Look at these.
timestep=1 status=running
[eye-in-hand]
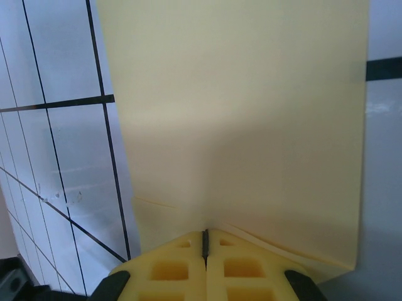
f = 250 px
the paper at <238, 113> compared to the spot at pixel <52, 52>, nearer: the paper at <238, 113>
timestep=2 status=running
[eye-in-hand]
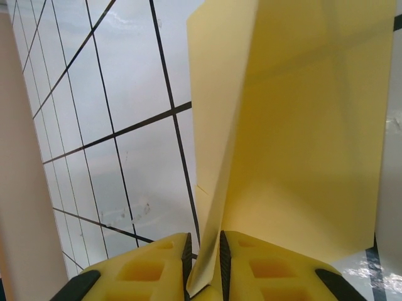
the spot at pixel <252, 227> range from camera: 12.5 centimetres
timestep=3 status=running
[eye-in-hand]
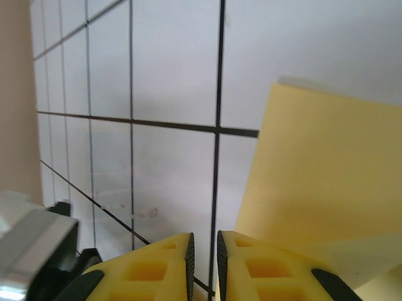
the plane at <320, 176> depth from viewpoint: 9.8 centimetres
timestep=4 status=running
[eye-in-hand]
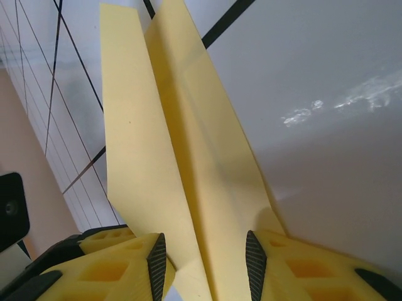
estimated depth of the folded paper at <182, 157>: 12.0 centimetres
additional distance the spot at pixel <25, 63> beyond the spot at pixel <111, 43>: 26.9 centimetres
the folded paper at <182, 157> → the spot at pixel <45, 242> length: 62.9 centimetres
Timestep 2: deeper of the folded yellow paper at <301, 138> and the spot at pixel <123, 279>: the folded yellow paper at <301, 138>
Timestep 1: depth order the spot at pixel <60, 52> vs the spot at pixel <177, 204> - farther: the spot at pixel <60, 52>
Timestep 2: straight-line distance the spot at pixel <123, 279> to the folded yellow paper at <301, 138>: 8.0 centimetres
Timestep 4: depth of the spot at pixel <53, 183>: 62.0 centimetres
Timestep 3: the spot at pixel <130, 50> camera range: 20.1 centimetres
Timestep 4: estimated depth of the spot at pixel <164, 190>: 11.6 centimetres
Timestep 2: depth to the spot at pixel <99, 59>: 23.2 centimetres
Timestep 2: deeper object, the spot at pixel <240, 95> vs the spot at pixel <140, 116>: the spot at pixel <140, 116>
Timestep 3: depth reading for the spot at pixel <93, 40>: 25.7 centimetres
